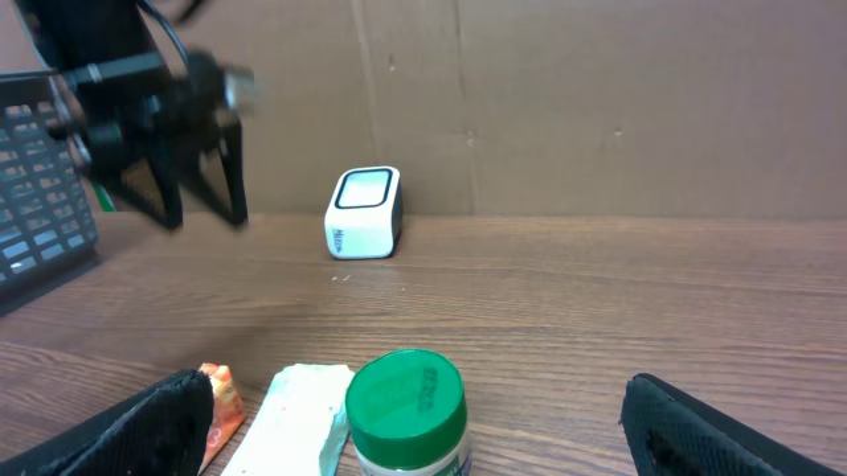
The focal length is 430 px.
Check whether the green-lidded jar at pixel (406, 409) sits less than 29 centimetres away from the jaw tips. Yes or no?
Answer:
Yes.
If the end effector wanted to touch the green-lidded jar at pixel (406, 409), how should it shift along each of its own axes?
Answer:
0.7 centimetres to the left, then 10.3 centimetres down, then 9.4 centimetres forward.
